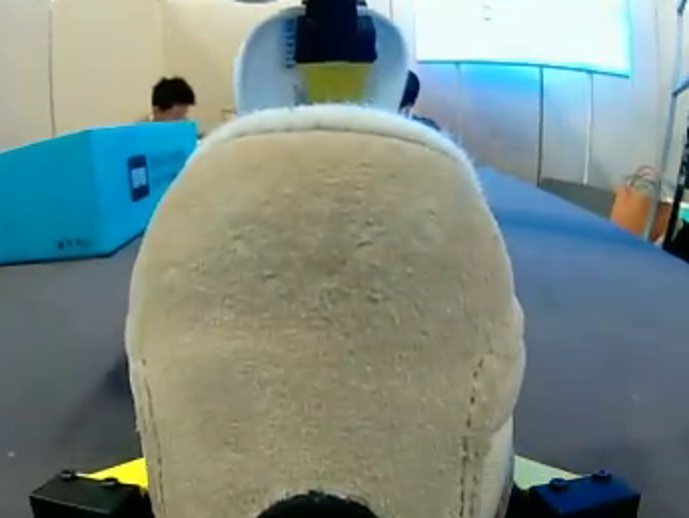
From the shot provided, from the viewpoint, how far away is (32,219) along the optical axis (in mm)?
389

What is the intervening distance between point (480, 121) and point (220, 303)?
222.8cm

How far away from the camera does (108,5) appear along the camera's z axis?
199.4 cm

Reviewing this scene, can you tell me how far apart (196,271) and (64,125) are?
8.740 ft

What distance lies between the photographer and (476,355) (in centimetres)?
6.6

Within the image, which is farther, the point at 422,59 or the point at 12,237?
the point at 422,59

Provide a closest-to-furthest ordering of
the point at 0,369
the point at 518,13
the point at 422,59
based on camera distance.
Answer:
1. the point at 0,369
2. the point at 518,13
3. the point at 422,59

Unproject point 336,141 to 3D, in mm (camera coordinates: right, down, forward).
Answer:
(-1, -19, 66)

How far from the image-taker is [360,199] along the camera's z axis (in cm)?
6.5

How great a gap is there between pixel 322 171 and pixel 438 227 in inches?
0.81

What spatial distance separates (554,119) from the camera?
6.238 feet

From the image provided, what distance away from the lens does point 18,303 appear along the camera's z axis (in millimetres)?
297

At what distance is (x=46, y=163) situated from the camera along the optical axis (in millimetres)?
369

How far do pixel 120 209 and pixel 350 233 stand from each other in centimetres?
45.9

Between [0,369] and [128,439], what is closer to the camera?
[128,439]

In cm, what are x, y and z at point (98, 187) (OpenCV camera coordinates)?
(-25.8, -8.0, 38.9)

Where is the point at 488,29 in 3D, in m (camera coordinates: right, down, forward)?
(0.672, -1.091, 1.699)

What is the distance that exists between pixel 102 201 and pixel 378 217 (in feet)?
1.402

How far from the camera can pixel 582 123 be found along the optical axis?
184.3 centimetres

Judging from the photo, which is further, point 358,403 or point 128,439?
point 128,439

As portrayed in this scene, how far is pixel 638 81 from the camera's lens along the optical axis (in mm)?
1685

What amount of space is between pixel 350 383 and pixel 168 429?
32 millimetres

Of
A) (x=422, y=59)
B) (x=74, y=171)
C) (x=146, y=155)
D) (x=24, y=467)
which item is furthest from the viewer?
(x=422, y=59)
